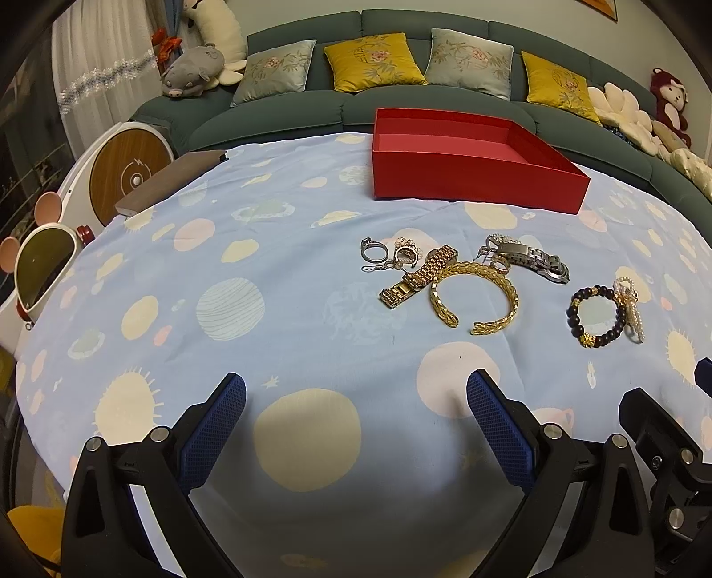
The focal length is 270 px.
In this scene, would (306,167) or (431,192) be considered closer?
(431,192)

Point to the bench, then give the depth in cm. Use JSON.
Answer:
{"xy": [276, 320], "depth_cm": 16.9}

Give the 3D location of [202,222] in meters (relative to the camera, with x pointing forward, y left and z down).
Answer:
(0.266, 0.173, -0.086)

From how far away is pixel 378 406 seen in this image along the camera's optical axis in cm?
12.9

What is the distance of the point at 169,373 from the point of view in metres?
0.143

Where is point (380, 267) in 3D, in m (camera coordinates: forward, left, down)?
(0.194, -0.016, -0.022)

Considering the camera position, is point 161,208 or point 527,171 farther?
point 161,208

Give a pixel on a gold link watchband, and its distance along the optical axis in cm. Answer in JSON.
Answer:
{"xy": [418, 276], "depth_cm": 18.2}

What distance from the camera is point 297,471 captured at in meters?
0.108

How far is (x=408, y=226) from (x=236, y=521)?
23.6 centimetres

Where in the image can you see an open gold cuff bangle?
(474, 296)

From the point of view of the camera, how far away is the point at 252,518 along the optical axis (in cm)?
9.1

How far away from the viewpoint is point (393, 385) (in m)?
0.136

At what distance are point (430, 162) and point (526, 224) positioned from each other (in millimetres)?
109

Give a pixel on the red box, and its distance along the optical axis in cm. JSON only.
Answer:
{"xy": [472, 178], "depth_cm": 22.7}

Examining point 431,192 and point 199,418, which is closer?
point 199,418

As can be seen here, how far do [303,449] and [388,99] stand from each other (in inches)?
41.27

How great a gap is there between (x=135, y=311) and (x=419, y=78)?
52.91 inches

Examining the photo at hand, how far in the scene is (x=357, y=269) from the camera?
7.67 inches

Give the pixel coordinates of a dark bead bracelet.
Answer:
(596, 316)

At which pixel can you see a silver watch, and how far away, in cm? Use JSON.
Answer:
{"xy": [530, 260], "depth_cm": 17.9}

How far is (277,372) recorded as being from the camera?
0.144 meters

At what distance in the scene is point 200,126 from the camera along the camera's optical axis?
91.0cm
